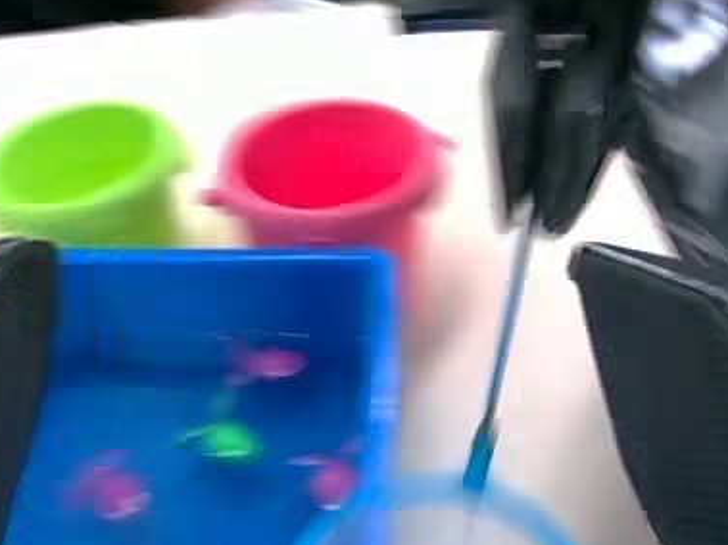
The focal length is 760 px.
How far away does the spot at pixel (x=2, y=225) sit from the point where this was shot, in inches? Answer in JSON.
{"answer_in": 13.7}
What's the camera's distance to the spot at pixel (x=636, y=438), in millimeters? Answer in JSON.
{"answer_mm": 89}
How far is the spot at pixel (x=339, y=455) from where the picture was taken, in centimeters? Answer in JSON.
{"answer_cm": 30.6}
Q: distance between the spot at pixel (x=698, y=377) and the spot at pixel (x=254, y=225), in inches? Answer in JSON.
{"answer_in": 11.2}
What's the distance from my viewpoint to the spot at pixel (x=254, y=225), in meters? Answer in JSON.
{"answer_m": 0.346}
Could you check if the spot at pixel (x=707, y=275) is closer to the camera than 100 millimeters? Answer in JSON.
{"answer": true}
